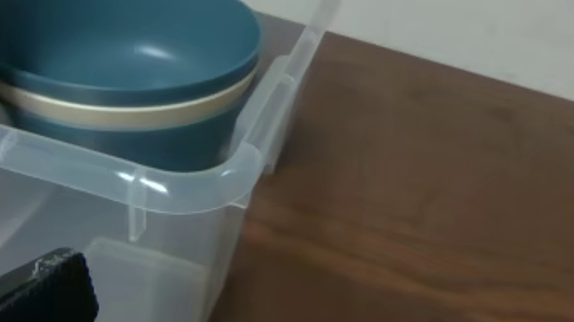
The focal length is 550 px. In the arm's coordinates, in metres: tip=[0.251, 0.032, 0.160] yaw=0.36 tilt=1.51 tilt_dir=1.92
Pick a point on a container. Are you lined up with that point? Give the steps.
Container: pixel (83, 190)
Where the gripper would land, going straight down: below the image
Offset right in the image ≈ -0.071 m
Offset up in the image ≈ 0.058 m
Image right, in the arm's axes = (cos(yaw), sin(yaw)) = (cos(0.36), sin(0.36)) = (0.936, 0.352)
Image up, in the arm's axes = (-sin(yaw), cos(yaw)) = (-0.352, 0.936)
Move = offset right * image right + offset up * image up = -0.071 * (0.936, 0.352) + 0.058 * (-0.352, 0.936) = (-0.087, 0.029) m
New position = tip + move = (0.251, 0.032) + (-0.087, 0.029) = (0.164, 0.061) m
Length of the move = sqrt((-0.087)^2 + 0.029^2) = 0.092 m
Lined up (within 0.02 m)? 0.092 >= 0.02, so no
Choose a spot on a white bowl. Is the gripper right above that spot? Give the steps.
White bowl: pixel (108, 118)
Where the gripper would land, going straight down: below the image
Offset right in the image ≈ -0.103 m
Offset up in the image ≈ 0.155 m
Image right, in the arm's axes = (cos(yaw), sin(yaw)) = (cos(0.36), sin(0.36)) = (0.936, 0.352)
Image up, in the arm's axes = (-sin(yaw), cos(yaw)) = (-0.352, 0.936)
Move = offset right * image right + offset up * image up = -0.103 * (0.936, 0.352) + 0.155 * (-0.352, 0.936) = (-0.151, 0.109) m
New position = tip + move = (0.251, 0.032) + (-0.151, 0.109) = (0.100, 0.141) m
Length of the move = sqrt((-0.151)^2 + 0.109^2) = 0.186 m
Lined up (within 0.02 m)? 0.186 >= 0.02, so no
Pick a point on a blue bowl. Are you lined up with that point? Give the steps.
Blue bowl: pixel (108, 36)
Where the gripper would land, going straight down: below the image
Offset right in the image ≈ -0.155 m
Offset up in the image ≈ 0.289 m
Image right, in the arm's axes = (cos(yaw), sin(yaw)) = (cos(0.36), sin(0.36)) = (0.936, 0.352)
Image up, in the arm's axes = (-sin(yaw), cos(yaw)) = (-0.352, 0.936)
Move = offset right * image right + offset up * image up = -0.155 * (0.936, 0.352) + 0.289 * (-0.352, 0.936) = (-0.247, 0.216) m
New position = tip + move = (0.251, 0.032) + (-0.247, 0.216) = (0.004, 0.248) m
Length of the move = sqrt((-0.247)^2 + 0.216^2) = 0.328 m
Lined up (within 0.02 m)? 0.328 >= 0.02, so no
